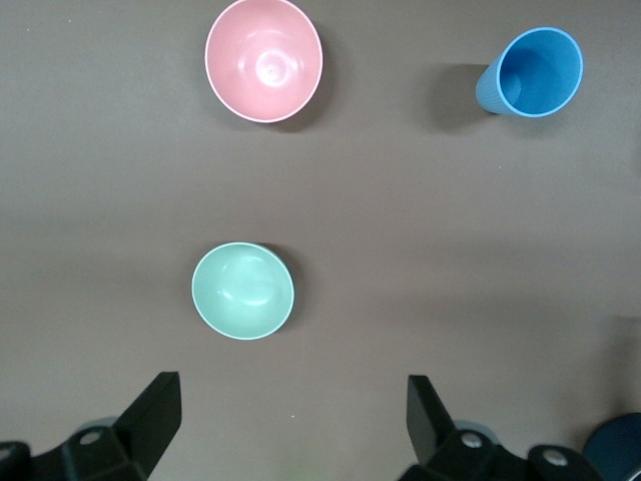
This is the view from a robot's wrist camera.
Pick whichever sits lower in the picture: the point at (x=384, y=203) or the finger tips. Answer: The finger tips
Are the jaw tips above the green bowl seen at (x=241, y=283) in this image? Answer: No
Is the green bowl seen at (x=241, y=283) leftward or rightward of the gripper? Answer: Left
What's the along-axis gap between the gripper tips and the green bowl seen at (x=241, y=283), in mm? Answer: About 391 mm
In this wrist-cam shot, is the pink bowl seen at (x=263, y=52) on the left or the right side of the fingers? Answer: Left
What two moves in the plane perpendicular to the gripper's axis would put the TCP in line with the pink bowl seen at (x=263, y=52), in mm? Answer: 59 mm to the left and 255 mm up
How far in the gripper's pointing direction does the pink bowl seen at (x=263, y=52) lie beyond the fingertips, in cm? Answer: About 34.3 cm
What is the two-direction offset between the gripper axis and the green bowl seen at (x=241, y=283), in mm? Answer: 102 mm to the left and 44 mm down
